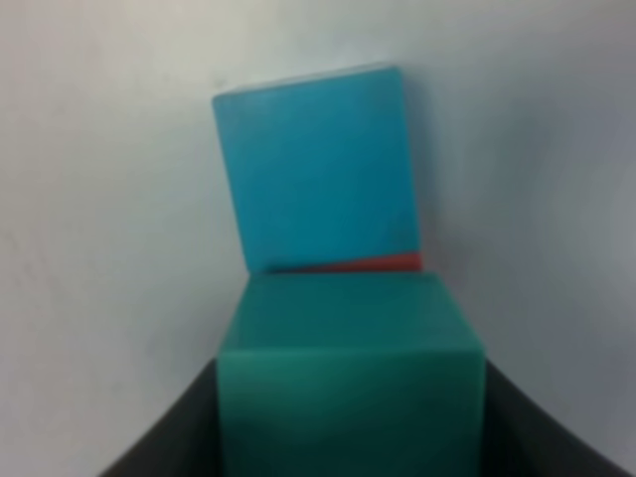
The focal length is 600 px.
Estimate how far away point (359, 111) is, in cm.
14.0
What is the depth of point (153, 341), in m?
0.18
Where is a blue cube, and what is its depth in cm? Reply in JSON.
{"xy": [316, 169], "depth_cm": 14.4}
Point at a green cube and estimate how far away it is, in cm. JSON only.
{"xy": [350, 378], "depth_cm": 11.4}
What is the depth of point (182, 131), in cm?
16.6
